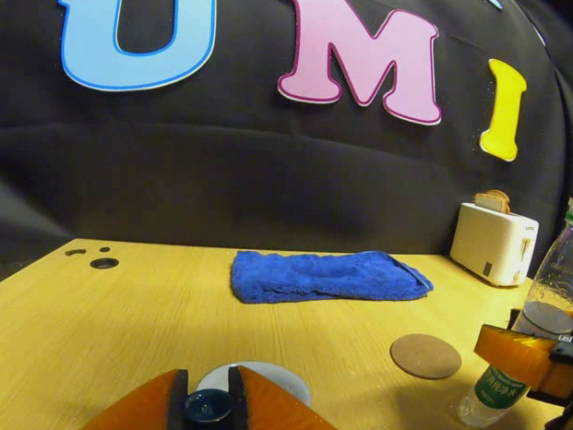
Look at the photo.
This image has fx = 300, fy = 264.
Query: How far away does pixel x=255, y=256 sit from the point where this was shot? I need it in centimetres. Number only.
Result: 51.7
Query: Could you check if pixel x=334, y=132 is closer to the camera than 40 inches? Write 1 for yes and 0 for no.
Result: 1
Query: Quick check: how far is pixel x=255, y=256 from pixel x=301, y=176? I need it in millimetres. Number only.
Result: 187
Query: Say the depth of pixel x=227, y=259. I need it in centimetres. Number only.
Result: 54.5
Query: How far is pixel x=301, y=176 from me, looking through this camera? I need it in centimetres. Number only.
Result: 55.1
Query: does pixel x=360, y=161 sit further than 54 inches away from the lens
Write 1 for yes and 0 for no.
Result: 0
